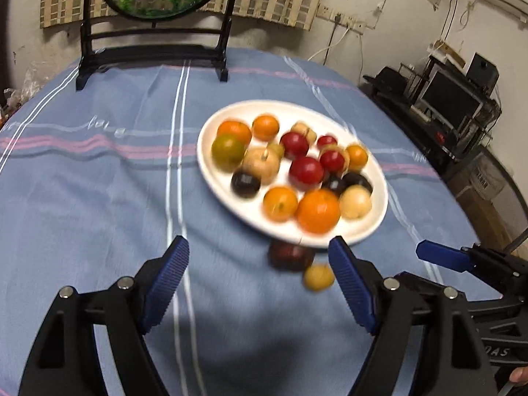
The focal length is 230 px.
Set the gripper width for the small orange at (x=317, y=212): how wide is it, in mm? That'd be about 44 mm.
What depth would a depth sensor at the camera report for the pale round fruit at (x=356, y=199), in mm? Estimated at 238 mm.
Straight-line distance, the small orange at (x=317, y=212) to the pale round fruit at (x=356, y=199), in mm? Looks like 63 mm.
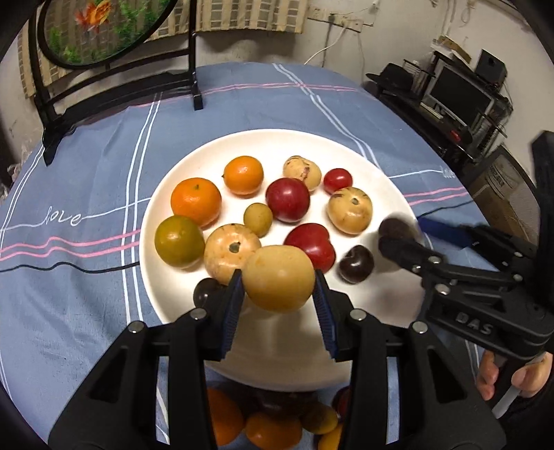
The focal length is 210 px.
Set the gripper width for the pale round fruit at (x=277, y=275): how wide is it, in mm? That'd be about 36 mm.
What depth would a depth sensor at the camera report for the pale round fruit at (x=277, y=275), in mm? Estimated at 95 mm.
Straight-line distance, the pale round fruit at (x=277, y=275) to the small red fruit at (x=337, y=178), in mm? Looks like 145 mm.
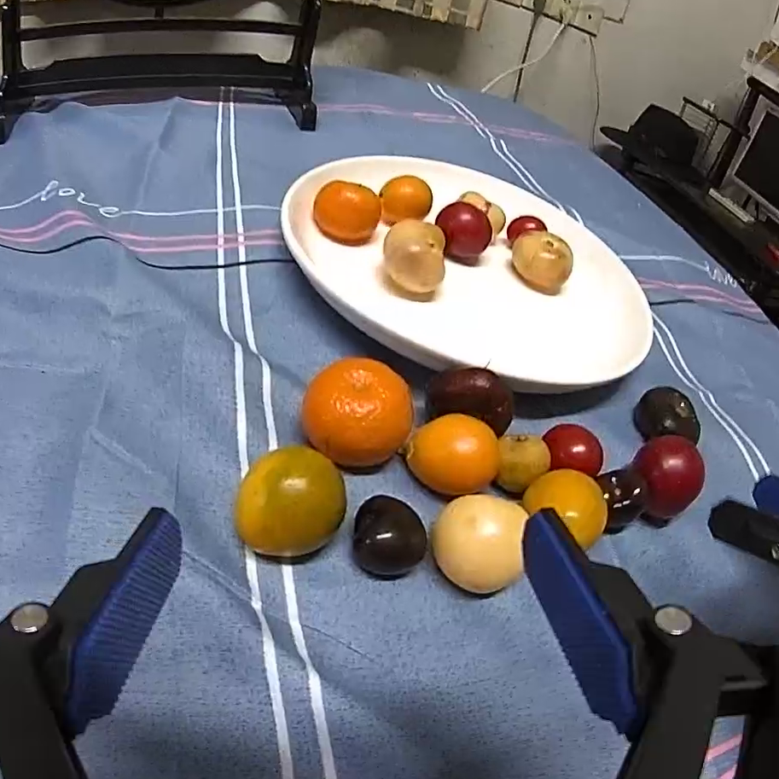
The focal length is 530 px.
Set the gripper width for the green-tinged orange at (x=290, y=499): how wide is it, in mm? That'd be about 37 mm.
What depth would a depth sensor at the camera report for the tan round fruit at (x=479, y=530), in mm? Estimated at 178 mm.
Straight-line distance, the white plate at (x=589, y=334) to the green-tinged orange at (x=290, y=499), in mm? Looks like 246 mm.
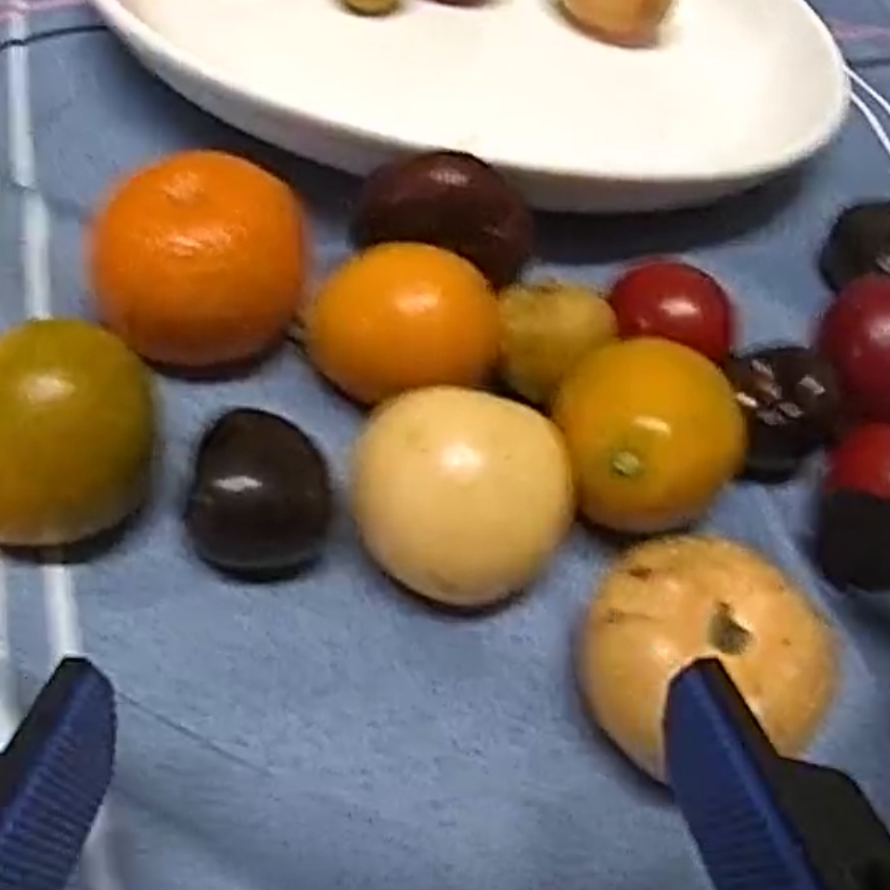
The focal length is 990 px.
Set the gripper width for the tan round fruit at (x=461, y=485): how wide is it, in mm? That'd be about 40 mm.
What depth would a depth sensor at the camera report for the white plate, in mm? Estimated at 311 mm.
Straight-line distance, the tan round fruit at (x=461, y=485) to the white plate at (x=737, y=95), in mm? Looks like 220 mm.
